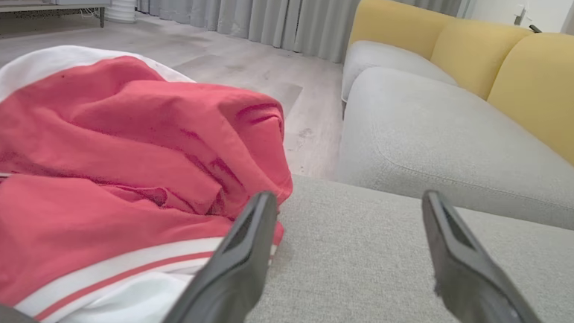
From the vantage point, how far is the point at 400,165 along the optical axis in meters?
0.649

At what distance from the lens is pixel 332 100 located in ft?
7.443

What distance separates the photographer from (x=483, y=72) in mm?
1601

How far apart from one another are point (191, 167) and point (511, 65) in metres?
1.571

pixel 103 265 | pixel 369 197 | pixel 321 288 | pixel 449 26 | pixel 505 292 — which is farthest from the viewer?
pixel 449 26

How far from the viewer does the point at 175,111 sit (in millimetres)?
247

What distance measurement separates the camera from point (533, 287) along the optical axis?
0.946ft

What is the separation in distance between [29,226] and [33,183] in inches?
1.30

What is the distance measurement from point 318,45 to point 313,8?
340 millimetres

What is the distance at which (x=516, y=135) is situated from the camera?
36.81 inches

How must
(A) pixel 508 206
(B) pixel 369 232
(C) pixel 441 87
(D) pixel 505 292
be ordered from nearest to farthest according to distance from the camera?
(D) pixel 505 292, (B) pixel 369 232, (A) pixel 508 206, (C) pixel 441 87

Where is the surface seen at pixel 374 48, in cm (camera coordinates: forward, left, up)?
(218.1, -53.5, 68.8)

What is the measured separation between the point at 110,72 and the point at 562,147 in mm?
1122

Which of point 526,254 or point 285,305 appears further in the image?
point 526,254

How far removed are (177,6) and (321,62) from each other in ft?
4.815

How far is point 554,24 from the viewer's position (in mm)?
1630

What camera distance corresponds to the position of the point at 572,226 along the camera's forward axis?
61.1cm

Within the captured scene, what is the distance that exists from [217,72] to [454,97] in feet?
4.918

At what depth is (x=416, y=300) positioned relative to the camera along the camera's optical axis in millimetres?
259

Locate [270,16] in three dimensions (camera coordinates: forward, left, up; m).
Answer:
(3.589, 0.145, 1.393)

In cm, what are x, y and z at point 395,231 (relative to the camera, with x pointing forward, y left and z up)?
(34.6, -10.7, -7.0)

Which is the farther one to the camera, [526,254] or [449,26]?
[449,26]

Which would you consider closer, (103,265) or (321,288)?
(103,265)
